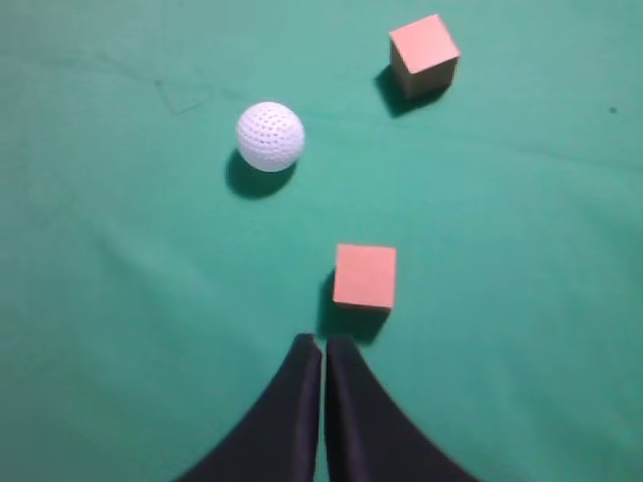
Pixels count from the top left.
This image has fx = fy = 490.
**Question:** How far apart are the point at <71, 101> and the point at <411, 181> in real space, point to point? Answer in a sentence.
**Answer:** A straight line from the point at <71, 101> to the point at <411, 181> would be 239 mm long.

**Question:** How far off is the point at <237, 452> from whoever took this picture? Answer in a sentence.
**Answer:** Looking through the camera, the point at <237, 452> is about 68 mm away.

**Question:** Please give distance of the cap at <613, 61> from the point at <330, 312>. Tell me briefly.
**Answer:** I can't find the cap in this picture.

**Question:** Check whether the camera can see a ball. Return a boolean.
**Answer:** True

